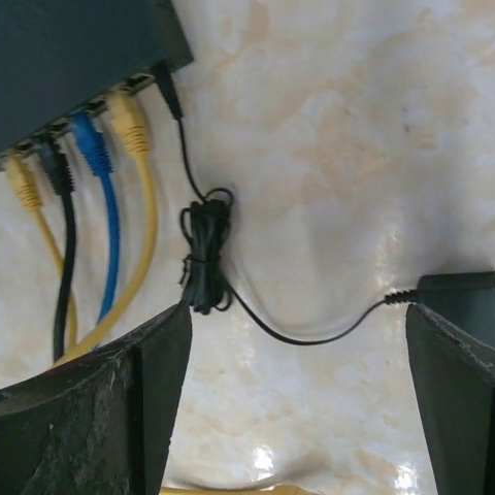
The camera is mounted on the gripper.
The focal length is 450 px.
**Question:** How far in front of the tool tip does the black box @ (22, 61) sit along the approach axis, ignoring sideways offset (cm)? Round it. Leave out the unit.
**Answer:** 14

**Question:** teleop check: sideways distance from claw to the black box (cm)? Round it.
**Answer:** left: 15

